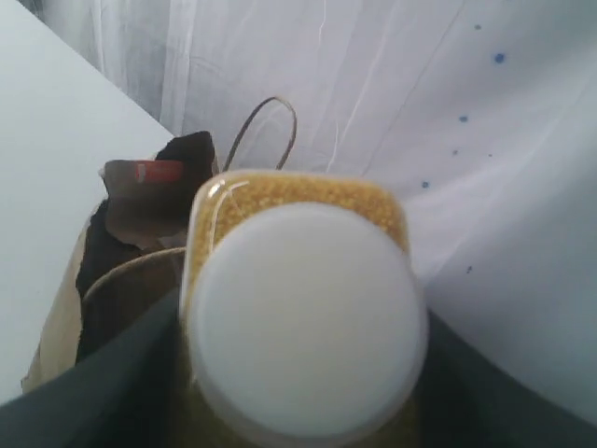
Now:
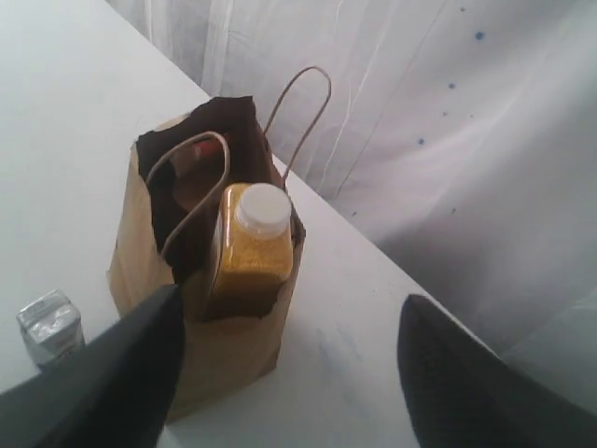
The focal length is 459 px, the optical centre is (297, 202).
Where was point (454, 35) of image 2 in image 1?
[467, 57]
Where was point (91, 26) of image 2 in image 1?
[26, 53]
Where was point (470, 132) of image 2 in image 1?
[488, 173]
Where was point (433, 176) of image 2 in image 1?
[441, 225]
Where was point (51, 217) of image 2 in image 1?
out of view
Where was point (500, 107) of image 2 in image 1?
[527, 145]
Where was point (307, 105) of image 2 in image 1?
[285, 141]
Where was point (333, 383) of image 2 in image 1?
out of view
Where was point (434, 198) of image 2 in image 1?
[442, 250]
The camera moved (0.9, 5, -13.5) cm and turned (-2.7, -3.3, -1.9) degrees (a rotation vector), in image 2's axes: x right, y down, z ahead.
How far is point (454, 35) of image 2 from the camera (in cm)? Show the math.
Same point in image 1: (467, 57)
Lens distortion: small
With the camera's turn undone = (467, 57) rotated by (2.7, 3.3, 1.9) degrees = (506, 35)
Disparity in x = 506 - 454 = 52 px
Pixels from centre = 506 - 297 = 209 px
Depth = (focal length * move right - pixels from centre * move ahead) / disparity = (459 * 0.9 - 209 * (-13.5)) / 52 = (413.1 - (-2821.5)) / 52 = 3234.6 / 52 = 62.2 cm
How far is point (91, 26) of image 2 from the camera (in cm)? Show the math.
Same point in image 1: (26, 53)
Lens distortion: small
With the camera's turn undone = (26, 53) rotated by (2.7, 3.3, 1.9) degrees = (62, 25)
Disparity in x = 62 - 91 = -29 px
Pixels from centre = 62 - 297 = -235 px
Depth = (focal length * move right - pixels from centre * move ahead) / disparity = (459 * 0.9 - (-235) * (-13.5)) / (-29) = (413.1 - 3172.5) / (-29) = -2759.4 / (-29) = 95.2 cm
